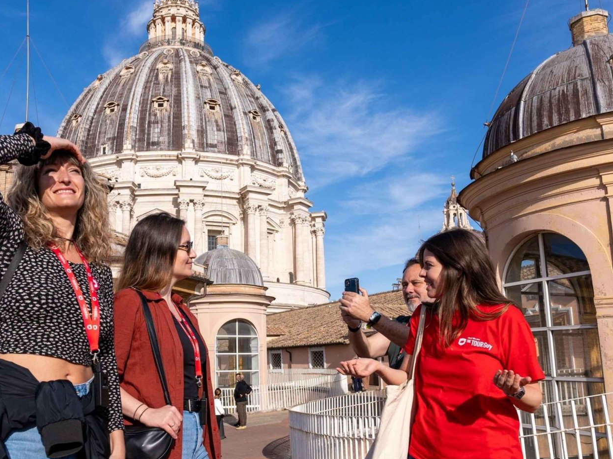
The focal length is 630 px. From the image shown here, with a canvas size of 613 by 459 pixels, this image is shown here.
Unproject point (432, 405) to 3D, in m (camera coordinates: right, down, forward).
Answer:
(0.54, 0.76, 2.73)

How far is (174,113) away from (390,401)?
5778 centimetres

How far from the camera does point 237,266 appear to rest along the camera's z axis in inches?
1036

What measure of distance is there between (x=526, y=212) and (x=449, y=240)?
572cm

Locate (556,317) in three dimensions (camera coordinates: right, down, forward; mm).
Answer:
(3159, 1114, 8027)

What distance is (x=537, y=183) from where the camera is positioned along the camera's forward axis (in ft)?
26.6

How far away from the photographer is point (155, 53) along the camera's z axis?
65849 millimetres

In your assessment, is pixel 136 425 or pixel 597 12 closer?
pixel 136 425

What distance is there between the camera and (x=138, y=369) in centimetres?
297

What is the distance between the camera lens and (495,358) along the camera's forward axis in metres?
2.67

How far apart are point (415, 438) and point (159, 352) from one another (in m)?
1.25

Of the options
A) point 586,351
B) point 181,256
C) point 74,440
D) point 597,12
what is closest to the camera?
point 74,440

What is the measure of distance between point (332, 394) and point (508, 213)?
15349 millimetres

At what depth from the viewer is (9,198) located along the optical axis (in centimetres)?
260

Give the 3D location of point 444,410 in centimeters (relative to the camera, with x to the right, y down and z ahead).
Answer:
(58, 77, 268)

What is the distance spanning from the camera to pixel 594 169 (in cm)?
766

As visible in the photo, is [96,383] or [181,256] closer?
[96,383]

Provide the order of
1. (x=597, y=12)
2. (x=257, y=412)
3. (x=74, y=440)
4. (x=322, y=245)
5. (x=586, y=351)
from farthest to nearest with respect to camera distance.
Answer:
(x=322, y=245) → (x=257, y=412) → (x=597, y=12) → (x=586, y=351) → (x=74, y=440)

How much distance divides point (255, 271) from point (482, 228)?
1791 cm

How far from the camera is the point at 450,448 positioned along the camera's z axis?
261 cm

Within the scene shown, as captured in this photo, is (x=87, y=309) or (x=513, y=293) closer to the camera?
(x=87, y=309)

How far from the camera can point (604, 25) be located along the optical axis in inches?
404

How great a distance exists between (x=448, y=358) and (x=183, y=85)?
60.0m
